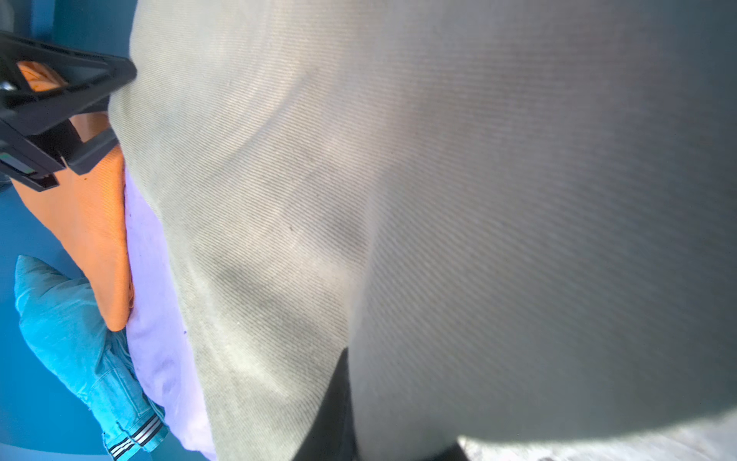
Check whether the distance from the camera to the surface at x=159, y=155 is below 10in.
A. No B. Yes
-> B
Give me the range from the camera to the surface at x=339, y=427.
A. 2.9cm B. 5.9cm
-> B
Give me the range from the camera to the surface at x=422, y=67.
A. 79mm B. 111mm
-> A
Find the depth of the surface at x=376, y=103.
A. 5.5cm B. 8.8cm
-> B
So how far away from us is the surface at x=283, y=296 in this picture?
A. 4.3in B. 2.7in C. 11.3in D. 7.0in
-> A
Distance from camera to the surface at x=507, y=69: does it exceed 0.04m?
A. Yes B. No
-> A
